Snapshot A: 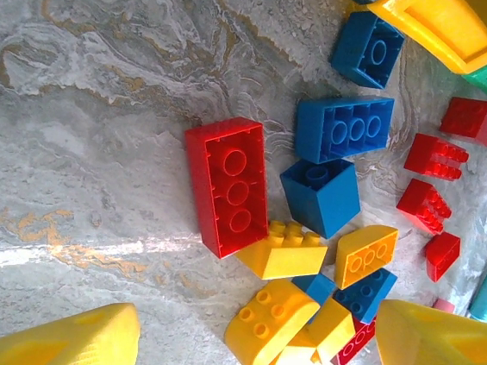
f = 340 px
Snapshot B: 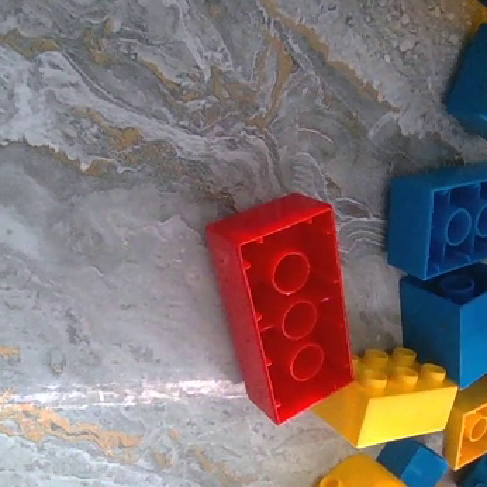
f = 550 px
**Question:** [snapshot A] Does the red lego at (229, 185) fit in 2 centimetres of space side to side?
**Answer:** no

